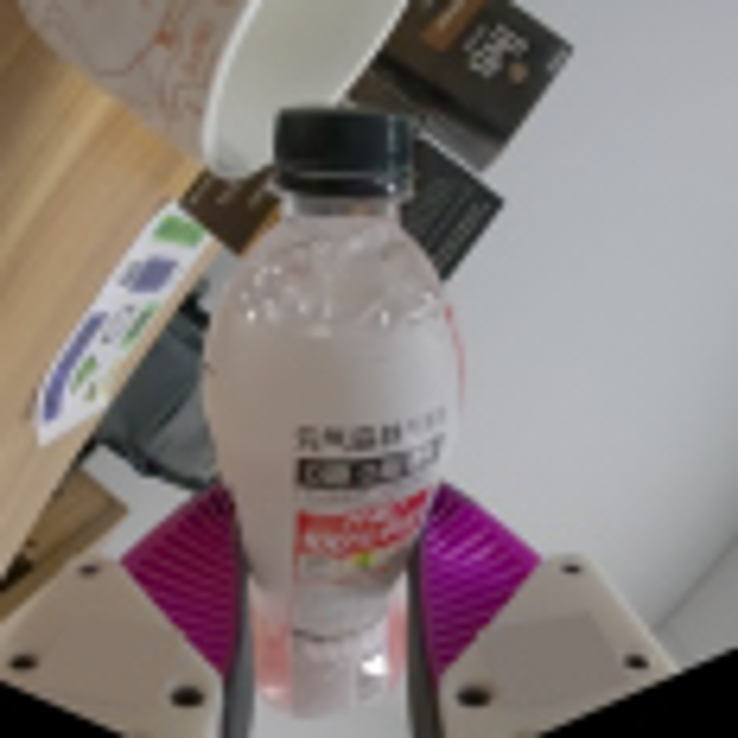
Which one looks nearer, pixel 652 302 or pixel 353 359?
pixel 353 359

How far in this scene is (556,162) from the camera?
1514 millimetres

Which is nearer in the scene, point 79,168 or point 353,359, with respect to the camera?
point 353,359

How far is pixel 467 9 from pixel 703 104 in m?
1.675

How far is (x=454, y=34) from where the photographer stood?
32.1cm

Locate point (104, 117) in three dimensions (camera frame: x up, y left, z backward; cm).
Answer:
(10.0, 10.9, -19.4)

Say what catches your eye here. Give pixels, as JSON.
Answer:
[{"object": "clear water bottle", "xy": [340, 448]}]

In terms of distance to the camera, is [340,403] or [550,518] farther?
[550,518]

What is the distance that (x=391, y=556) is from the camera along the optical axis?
12.0 centimetres

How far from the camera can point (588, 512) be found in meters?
1.721

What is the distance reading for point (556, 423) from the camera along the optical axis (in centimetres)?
165.9

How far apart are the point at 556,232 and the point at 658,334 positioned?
0.481 meters

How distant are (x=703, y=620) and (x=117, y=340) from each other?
87.33 inches

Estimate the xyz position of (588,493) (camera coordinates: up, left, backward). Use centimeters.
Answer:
(-43.1, -71.8, -170.7)

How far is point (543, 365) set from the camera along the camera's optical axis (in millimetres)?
1625

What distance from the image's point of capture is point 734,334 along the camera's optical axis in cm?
160.7

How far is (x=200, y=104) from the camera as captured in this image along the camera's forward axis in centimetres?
8.6
